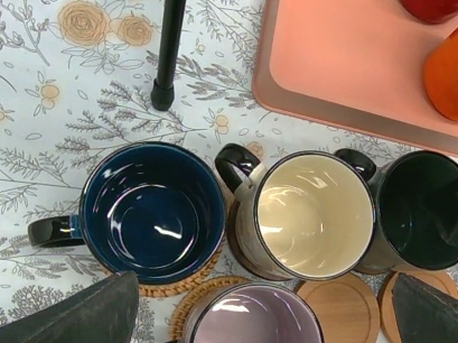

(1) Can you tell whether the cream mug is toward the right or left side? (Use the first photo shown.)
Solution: right
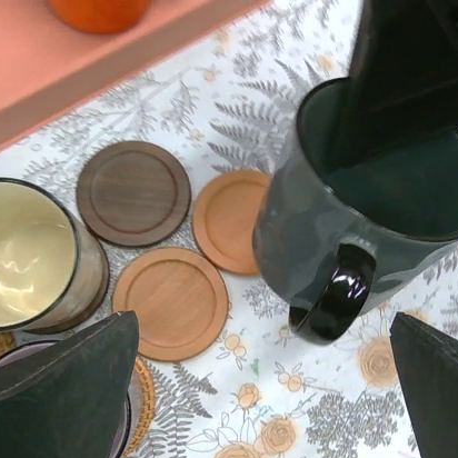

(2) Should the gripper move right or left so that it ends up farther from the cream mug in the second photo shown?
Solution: right
